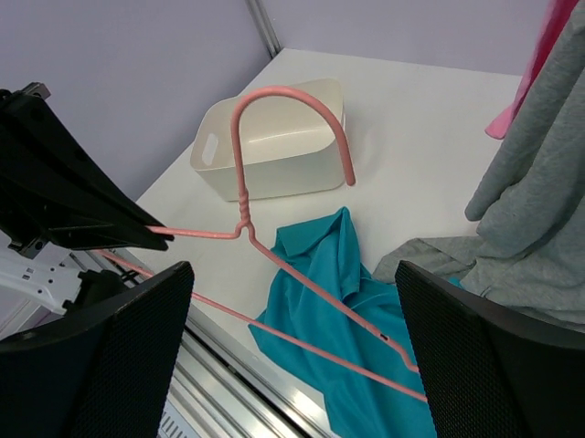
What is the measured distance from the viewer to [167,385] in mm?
121

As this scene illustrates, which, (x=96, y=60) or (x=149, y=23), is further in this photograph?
(x=149, y=23)

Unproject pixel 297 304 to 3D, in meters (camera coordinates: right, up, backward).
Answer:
(0.002, -0.122, -0.537)

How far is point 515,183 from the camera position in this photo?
372mm

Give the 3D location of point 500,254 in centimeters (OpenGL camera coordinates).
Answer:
(24.9, -3.8, -43.3)

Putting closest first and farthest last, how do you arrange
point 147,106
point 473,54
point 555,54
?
point 555,54
point 473,54
point 147,106

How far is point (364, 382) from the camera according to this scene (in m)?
0.424

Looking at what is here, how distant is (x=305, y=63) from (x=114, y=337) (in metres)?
0.985

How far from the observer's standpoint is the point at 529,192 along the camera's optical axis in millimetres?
325

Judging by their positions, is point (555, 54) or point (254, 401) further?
point (254, 401)

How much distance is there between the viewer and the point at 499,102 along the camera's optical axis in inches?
26.24

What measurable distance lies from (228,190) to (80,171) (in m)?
0.476

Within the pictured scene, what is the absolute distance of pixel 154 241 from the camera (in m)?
0.249

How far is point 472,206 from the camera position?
1.481 feet

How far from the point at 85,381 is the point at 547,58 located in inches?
13.20

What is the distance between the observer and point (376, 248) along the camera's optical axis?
58.3 cm

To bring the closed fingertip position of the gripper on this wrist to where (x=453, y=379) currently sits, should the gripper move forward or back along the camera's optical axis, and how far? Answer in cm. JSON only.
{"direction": "back", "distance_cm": 5.2}

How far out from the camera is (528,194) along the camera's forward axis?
1.076 feet

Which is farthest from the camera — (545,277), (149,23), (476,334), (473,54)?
(149,23)

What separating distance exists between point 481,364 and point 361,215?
551 mm

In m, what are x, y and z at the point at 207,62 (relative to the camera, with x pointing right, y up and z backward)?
(-0.226, 0.412, -0.913)

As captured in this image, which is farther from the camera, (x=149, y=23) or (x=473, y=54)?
(x=149, y=23)

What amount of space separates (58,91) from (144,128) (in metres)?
0.192

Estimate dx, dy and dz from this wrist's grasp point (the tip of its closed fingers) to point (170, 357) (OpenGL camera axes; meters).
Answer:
(-0.042, -0.027, 0.025)

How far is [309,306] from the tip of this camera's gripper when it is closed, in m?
0.390

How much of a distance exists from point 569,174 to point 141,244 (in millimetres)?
346

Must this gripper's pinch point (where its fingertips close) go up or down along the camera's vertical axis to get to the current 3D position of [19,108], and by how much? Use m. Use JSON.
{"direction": "up", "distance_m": 0.086}
